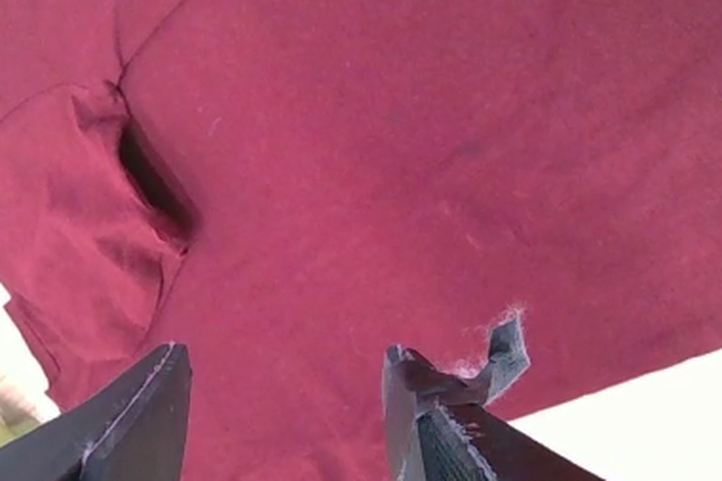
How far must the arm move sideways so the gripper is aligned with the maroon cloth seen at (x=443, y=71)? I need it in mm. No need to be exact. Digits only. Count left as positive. -58
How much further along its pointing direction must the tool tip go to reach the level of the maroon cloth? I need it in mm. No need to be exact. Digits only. 156
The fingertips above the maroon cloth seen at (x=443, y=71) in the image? no
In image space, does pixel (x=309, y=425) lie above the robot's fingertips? no
